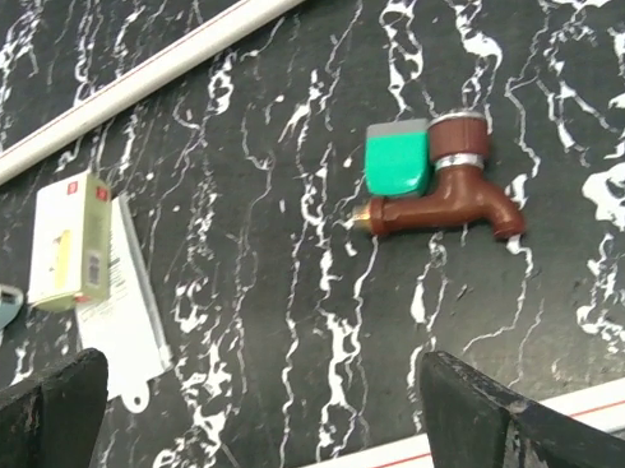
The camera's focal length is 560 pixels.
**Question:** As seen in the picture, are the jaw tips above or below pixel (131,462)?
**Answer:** above

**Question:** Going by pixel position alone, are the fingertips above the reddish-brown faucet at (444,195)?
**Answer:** no

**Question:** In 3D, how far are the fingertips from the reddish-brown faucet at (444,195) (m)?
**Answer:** approximately 0.240 metres

